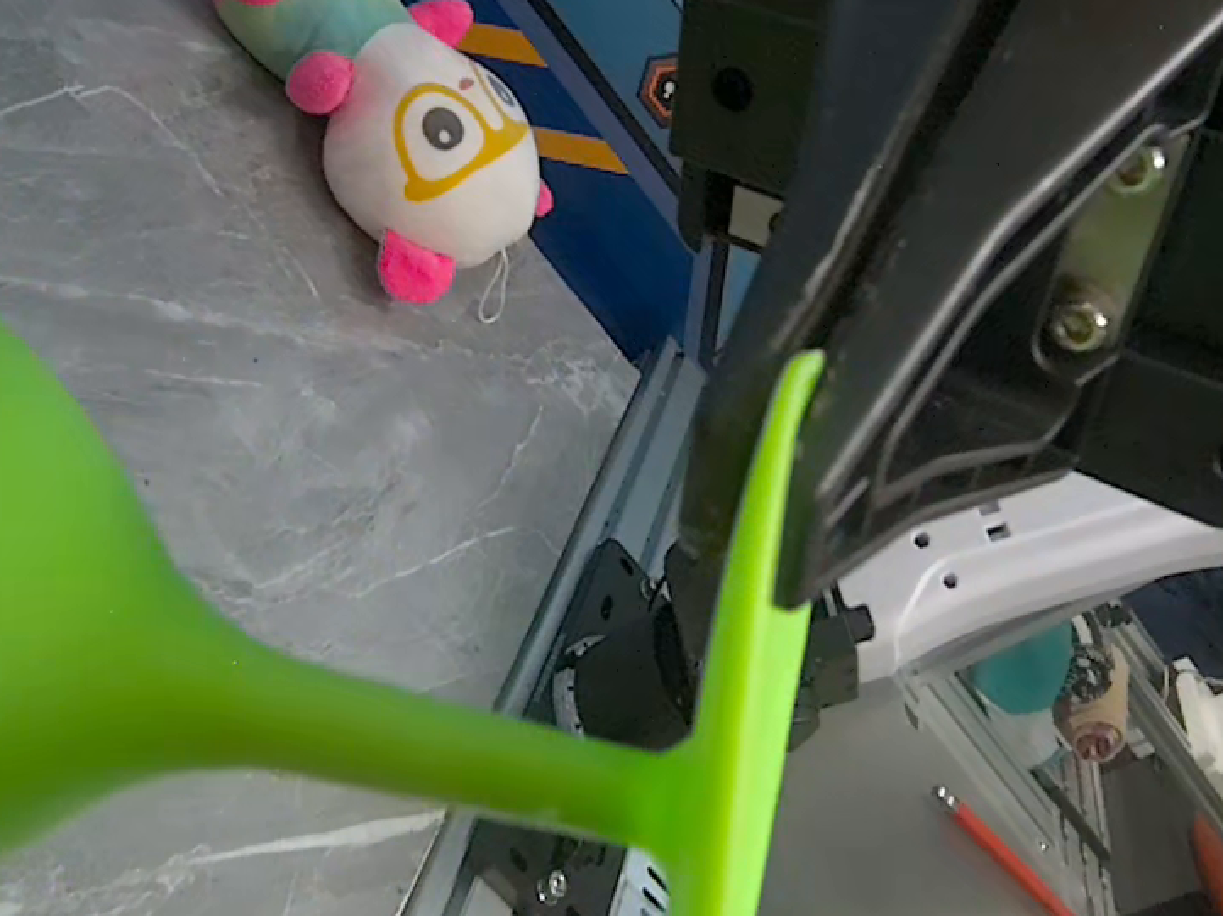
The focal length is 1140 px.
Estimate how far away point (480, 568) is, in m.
0.532
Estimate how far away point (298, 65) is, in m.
0.541
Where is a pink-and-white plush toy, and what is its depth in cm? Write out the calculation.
Pixel: (429, 143)
Edge pixels: (336, 196), (515, 100)
Apparent size = sqrt((515 - 336)^2 + (196 - 100)^2) = 203 px
True size: about 9.9 cm
Distance = focal length * true size / apparent size = 1140 * 9.9 / 203 = 55.6 cm
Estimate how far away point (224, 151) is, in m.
0.527
